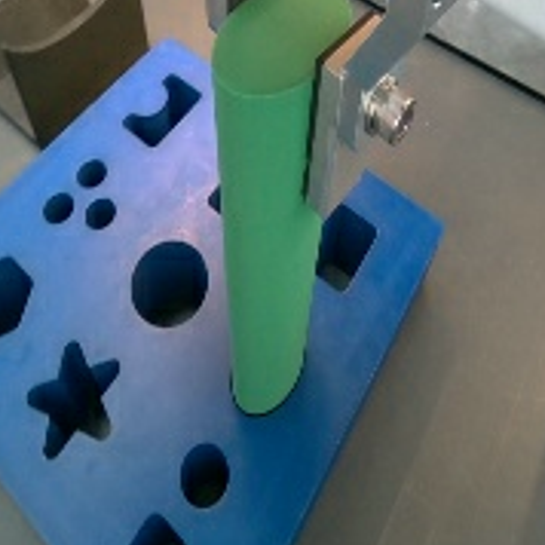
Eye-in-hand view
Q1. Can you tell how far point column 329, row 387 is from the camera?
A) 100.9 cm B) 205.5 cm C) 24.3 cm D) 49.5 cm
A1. C

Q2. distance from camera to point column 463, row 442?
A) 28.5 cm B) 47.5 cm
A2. A

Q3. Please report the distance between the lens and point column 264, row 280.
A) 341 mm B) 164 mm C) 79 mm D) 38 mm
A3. B

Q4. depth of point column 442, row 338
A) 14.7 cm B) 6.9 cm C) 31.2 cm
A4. C

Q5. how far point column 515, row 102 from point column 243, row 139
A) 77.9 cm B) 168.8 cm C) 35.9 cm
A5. C

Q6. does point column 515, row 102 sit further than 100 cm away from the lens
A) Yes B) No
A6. B

